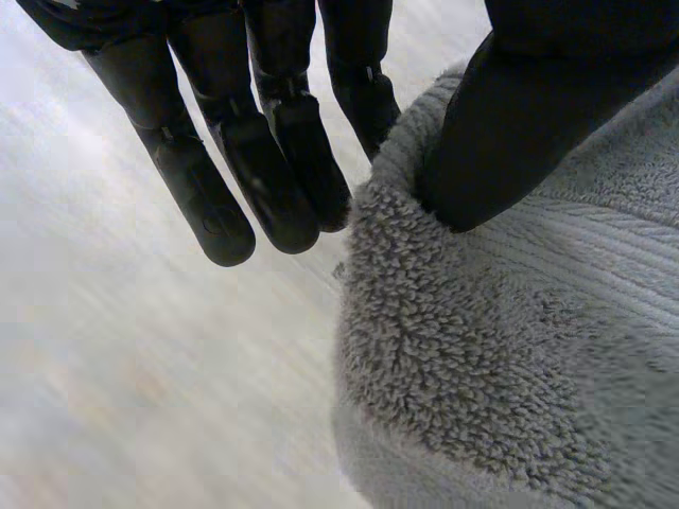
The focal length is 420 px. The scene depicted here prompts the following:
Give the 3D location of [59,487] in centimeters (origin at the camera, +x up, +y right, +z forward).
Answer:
(-24.7, -30.2, 44.4)

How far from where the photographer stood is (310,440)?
49.4 cm

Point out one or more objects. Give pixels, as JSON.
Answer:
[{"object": "towel", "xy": [509, 362]}]

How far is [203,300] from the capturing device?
525mm

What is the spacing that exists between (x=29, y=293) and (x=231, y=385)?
269 mm

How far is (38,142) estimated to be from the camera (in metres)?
0.56

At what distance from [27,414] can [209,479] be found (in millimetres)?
215

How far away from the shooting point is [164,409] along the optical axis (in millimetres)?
481

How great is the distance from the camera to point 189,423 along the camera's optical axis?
480 mm

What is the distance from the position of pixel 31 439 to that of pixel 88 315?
0.467ft

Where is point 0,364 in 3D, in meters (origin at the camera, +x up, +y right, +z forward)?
(-0.121, -0.387, 0.471)

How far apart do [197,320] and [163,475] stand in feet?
0.58

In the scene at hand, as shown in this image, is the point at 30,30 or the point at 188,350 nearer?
the point at 188,350

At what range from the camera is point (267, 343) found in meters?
0.52

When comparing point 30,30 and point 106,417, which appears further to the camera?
point 30,30

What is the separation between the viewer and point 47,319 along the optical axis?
492 millimetres

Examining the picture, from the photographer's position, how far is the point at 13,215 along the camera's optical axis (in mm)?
522

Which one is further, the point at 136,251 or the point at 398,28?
the point at 398,28
